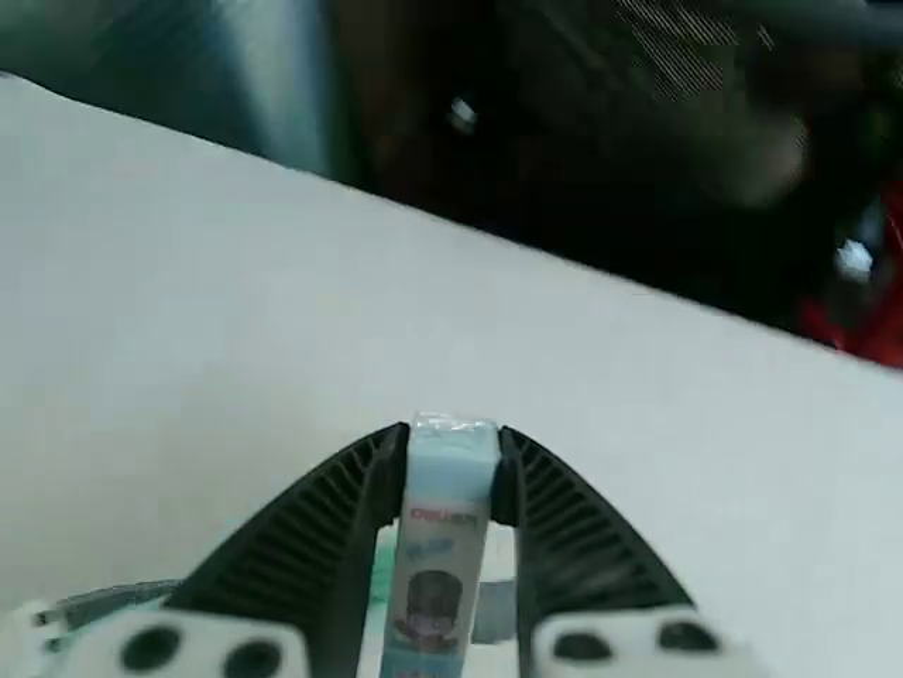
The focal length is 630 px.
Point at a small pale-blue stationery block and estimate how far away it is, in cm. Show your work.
Location: (447, 543)
Edge pixels: (396, 544), (483, 555)
Span in the image = sqrt((483 - 396)^2 + (555 - 544)^2) = 88 px
Physical span: about 1.8 cm
Distance from the camera = focal length * physical span / span in the image = 630 * 1.8 / 88 = 12.9 cm
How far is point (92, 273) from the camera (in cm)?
45.7
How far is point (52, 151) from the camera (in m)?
0.507
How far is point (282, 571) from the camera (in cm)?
8.5
